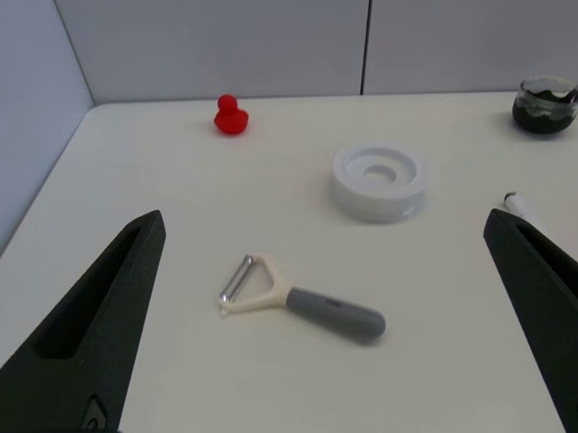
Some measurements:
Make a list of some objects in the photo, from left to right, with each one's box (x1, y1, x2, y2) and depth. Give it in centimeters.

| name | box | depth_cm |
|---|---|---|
| red rubber duck | [214, 94, 248, 135] | 56.0 |
| gray handled peeler | [219, 255, 386, 338] | 34.8 |
| white round container | [332, 143, 428, 223] | 47.1 |
| white marker | [504, 192, 549, 238] | 45.0 |

